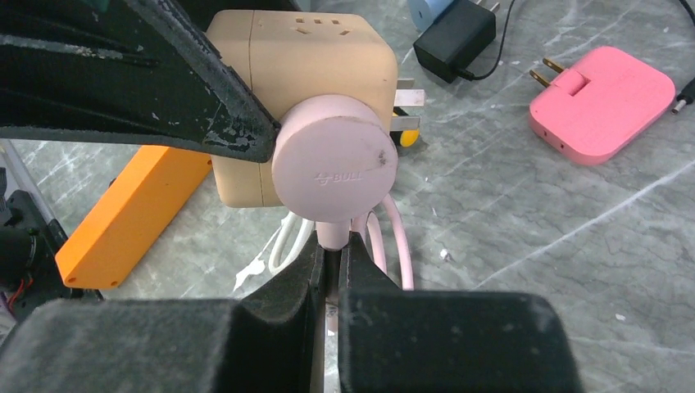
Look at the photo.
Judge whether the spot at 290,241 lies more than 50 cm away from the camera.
No.

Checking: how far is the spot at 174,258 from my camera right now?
31.7 cm.

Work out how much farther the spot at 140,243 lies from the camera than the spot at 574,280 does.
11.7 cm.

